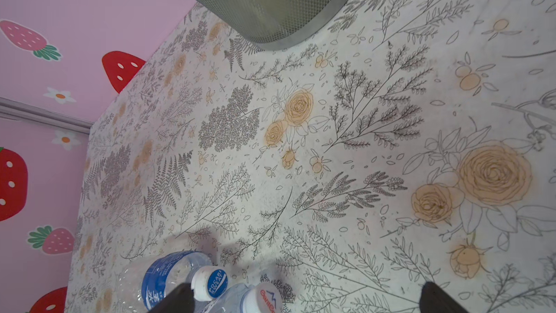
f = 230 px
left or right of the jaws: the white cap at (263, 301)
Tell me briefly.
In this image, the white cap at (263, 301) sits on the gripper's left.
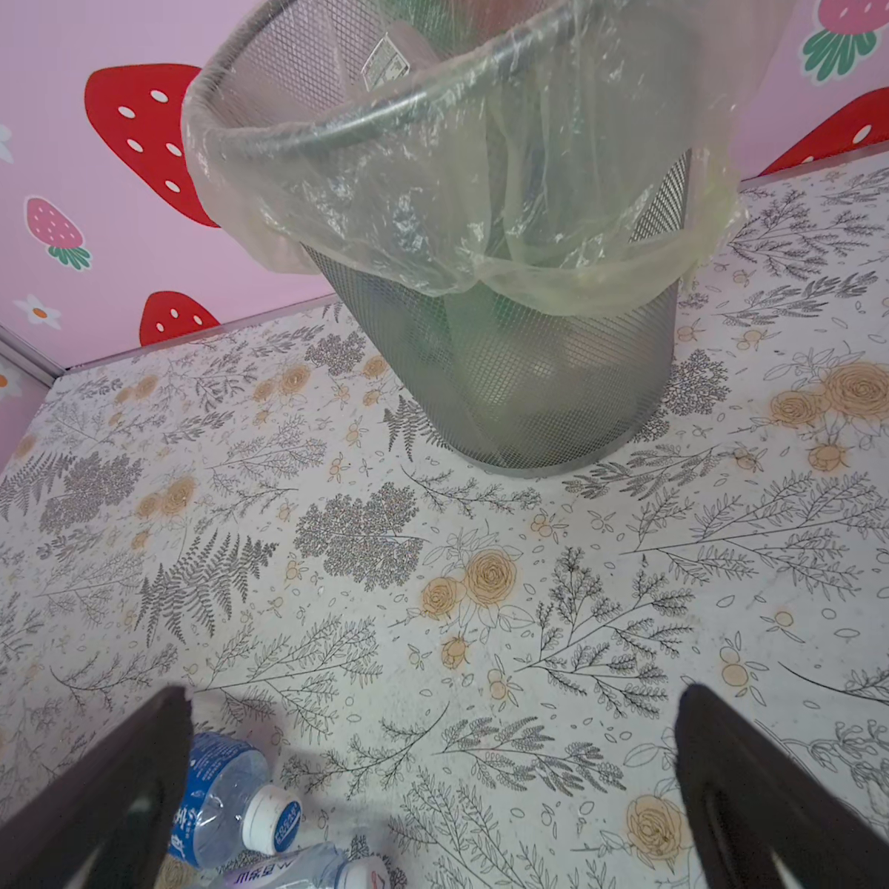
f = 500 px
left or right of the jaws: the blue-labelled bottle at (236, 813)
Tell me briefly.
In this image, the blue-labelled bottle at (236, 813) sits on the gripper's left.
